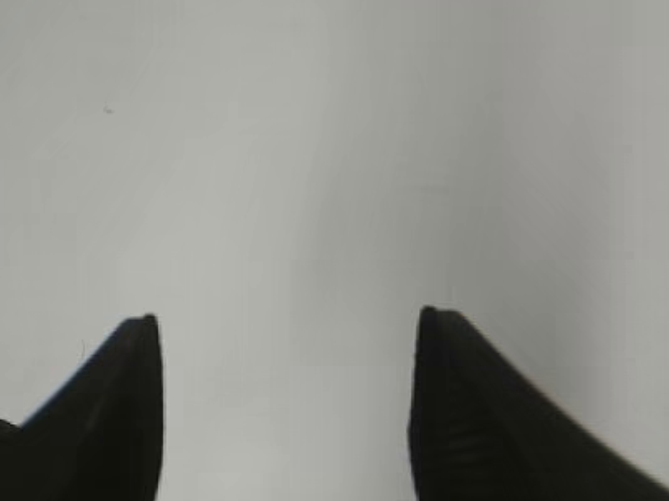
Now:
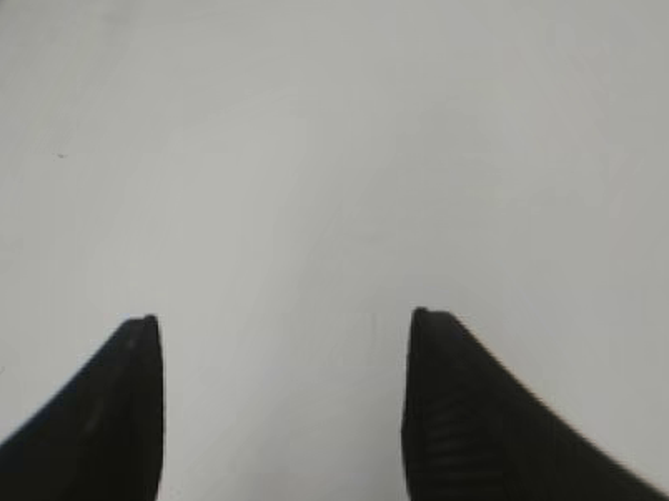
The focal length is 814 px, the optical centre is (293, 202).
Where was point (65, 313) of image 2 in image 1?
[137, 299]
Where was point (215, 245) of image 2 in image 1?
[282, 213]
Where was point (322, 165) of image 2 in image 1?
[394, 107]
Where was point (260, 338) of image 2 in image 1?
[334, 319]
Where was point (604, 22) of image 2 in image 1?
out of view
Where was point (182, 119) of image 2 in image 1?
[237, 56]
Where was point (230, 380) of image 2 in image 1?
[306, 365]
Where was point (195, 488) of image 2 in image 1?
[279, 477]
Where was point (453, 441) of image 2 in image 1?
on the gripper
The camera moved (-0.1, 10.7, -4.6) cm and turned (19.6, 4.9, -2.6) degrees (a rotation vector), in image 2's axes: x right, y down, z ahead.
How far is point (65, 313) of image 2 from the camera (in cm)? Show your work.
In image 1: (137, 299)
Lens distortion: small
Without the rotation = (137, 299) rotated by (-19.6, -4.9, 2.6) degrees = (30, 602)
Parallax in y = 602 - 313 = 289 px
Pixels from centre = 602 - 202 = 400 px
Depth = (focal length × move down - pixels from centre × move ahead) / parallax = (814 × 10.7 - 400 × (-4.6)) / 289 = (8709.8 - (-1840)) / 289 = 10549.8 / 289 = 36.5 cm
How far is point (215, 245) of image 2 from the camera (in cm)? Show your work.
In image 1: (282, 213)
Lens distortion: small
Without the rotation = (282, 213) rotated by (-19.6, -4.9, 2.6) degrees = (201, 503)
Parallax in y = 503 - 245 = 258 px
Pixels from centre = 503 - 202 = 301 px
Depth = (focal length × move down - pixels from centre × move ahead) / parallax = (814 × 10.7 - 301 × (-4.6)) / 258 = (8709.8 - (-1384.6)) / 258 = 10094.4 / 258 = 39.1 cm
